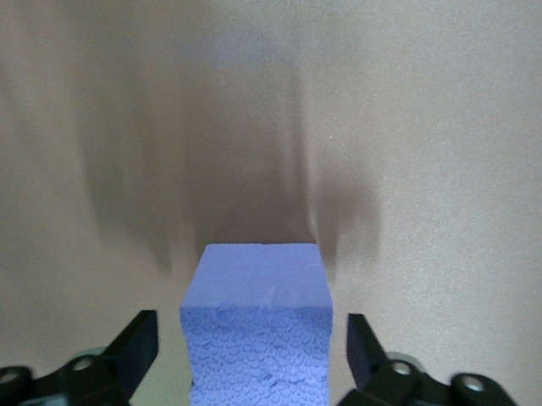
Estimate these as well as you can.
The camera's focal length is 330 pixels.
### The dimpled purple cube located at (257, 338) — depth in mm?
The camera is 120 mm from the dimpled purple cube located at (257, 338).

### The spot at pixel (416, 156) — depth in mm?
The camera is 155 mm from the spot at pixel (416, 156).

### The spot at pixel (289, 260) — depth in mm?
The camera is 153 mm from the spot at pixel (289, 260).

